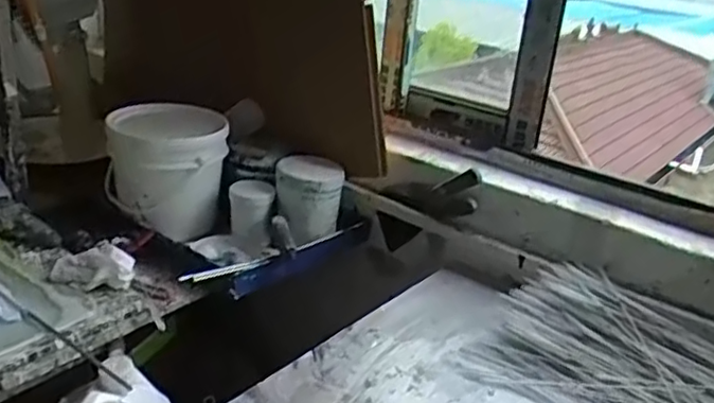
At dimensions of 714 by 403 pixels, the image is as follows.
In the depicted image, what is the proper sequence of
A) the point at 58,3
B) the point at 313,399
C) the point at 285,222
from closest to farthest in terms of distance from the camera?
the point at 313,399
the point at 285,222
the point at 58,3

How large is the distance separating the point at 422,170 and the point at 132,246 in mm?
456

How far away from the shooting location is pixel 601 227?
0.946 meters

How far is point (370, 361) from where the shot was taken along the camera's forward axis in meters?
0.873

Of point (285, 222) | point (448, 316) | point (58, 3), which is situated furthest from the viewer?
point (58, 3)

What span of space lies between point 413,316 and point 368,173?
0.937ft

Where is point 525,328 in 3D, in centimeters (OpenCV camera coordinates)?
(22.0, 16.5, 90.6)

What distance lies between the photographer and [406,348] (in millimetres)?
904

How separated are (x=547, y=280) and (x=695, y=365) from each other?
207 millimetres

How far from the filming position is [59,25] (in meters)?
1.242

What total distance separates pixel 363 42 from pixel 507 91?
9.14 inches

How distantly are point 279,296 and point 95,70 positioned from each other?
2.038ft

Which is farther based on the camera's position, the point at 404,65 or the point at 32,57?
the point at 32,57

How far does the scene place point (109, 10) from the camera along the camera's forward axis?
140.7 centimetres

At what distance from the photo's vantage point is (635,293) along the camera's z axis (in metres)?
0.927

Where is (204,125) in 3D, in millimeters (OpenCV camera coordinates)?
(-246, -123, 1125)

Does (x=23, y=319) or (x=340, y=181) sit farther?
(x=340, y=181)

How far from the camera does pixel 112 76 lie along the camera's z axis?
147.3 cm

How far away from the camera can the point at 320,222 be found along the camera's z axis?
1.126 m

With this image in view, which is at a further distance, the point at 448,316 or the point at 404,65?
the point at 404,65

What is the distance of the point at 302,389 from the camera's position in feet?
2.653

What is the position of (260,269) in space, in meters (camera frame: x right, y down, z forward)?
(-0.141, 0.099, 1.010)

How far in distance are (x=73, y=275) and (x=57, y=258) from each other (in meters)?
0.064
